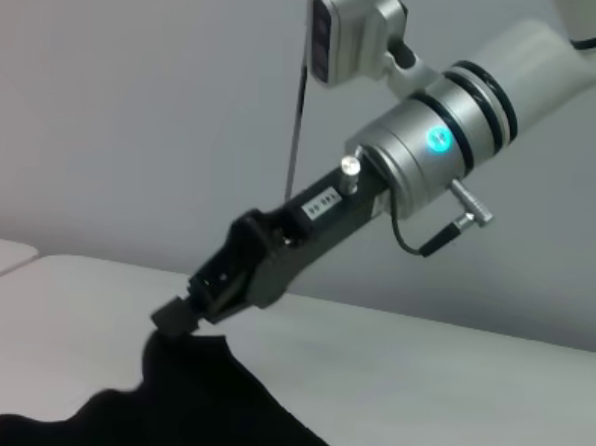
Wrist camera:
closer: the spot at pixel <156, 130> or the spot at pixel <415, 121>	The spot at pixel <415, 121>.
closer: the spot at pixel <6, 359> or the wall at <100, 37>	The spot at pixel <6, 359>.
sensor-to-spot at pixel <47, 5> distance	794 mm.
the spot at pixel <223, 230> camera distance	808 mm.
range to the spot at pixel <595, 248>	750 mm.
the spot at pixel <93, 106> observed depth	806 mm.
